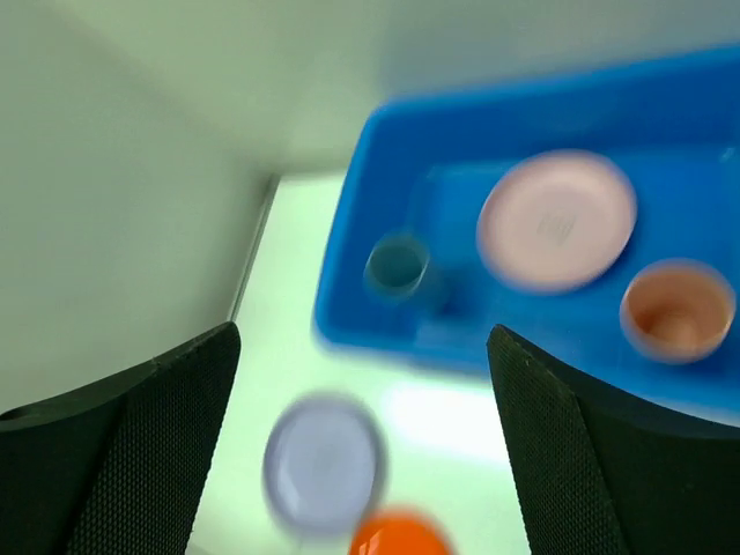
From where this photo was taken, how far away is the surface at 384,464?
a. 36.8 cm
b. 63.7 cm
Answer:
b.
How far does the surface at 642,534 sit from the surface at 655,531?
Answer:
0.4 cm
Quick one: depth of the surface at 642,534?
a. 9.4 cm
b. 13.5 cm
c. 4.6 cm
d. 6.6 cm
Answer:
d.
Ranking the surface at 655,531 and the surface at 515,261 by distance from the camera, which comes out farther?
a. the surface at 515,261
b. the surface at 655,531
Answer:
a.
